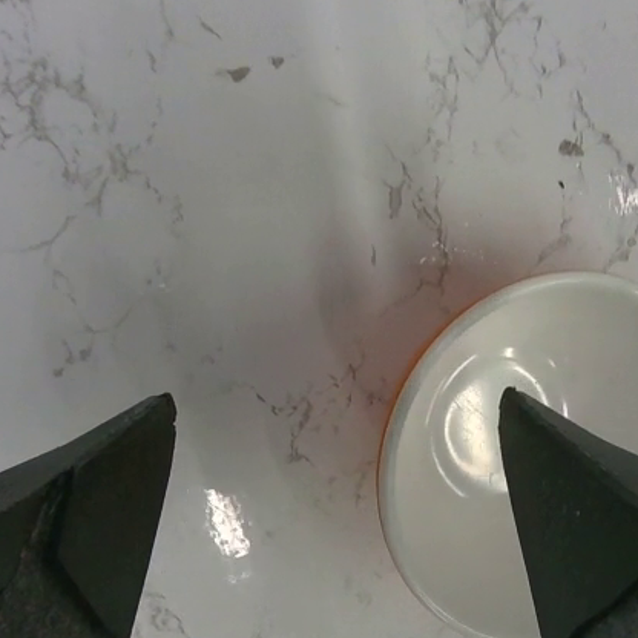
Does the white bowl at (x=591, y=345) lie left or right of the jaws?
right
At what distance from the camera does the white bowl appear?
215 mm
